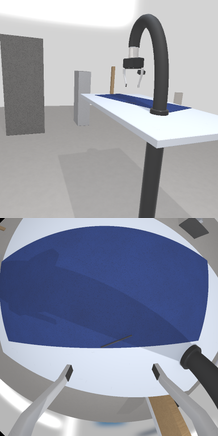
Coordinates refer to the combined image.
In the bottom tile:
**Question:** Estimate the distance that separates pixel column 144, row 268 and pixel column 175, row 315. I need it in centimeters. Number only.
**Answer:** 12.5

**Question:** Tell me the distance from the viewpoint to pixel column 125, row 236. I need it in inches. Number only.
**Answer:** 4.9

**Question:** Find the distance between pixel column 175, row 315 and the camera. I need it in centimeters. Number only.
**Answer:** 18.3

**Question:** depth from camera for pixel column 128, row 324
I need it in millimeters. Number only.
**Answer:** 188

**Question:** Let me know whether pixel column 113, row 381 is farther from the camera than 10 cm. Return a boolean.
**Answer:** True

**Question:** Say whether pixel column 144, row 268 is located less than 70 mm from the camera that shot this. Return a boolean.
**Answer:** False

